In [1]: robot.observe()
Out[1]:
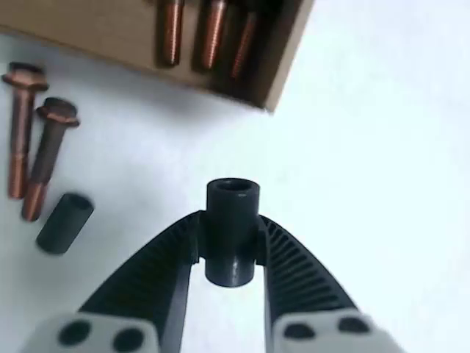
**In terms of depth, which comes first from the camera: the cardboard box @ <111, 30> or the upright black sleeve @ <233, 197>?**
upright black sleeve

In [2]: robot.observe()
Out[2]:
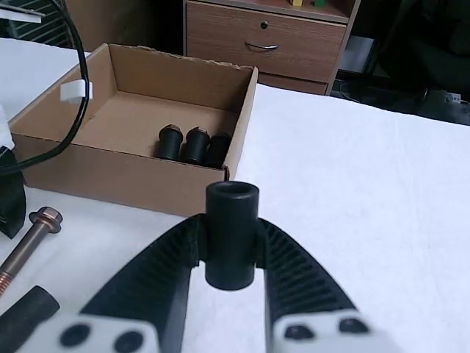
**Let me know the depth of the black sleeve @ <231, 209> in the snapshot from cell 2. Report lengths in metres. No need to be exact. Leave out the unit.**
0.12

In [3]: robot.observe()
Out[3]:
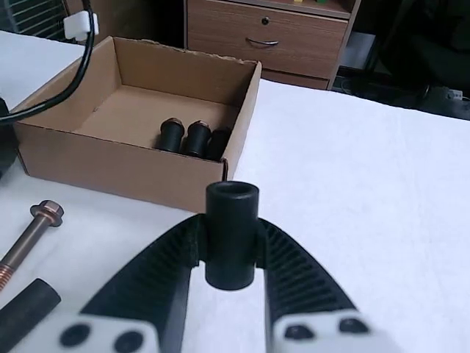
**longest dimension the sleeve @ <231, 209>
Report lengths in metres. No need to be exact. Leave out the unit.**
0.04

